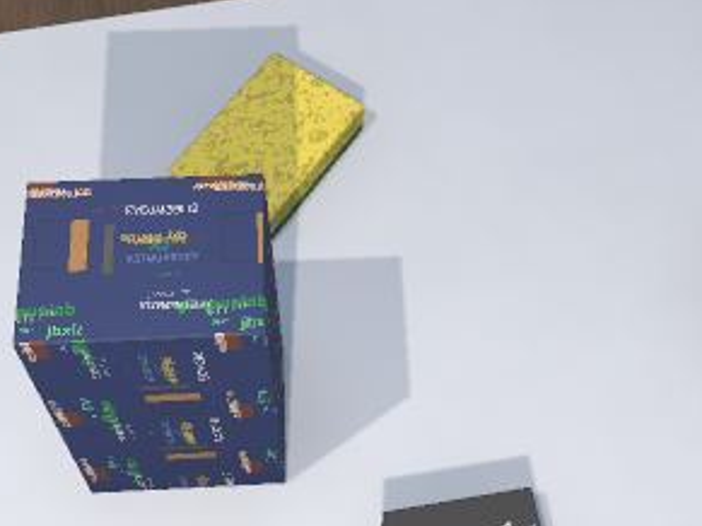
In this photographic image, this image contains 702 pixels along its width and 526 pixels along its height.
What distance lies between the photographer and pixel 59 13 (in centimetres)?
180.8

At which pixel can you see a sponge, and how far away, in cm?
[276,136], 69.6 cm

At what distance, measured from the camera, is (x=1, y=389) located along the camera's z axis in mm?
660

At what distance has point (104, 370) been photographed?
20.04 inches

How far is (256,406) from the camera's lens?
0.549 meters

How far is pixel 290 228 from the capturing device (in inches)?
27.54

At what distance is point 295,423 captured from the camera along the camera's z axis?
65.2 cm

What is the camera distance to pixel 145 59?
29.44 inches
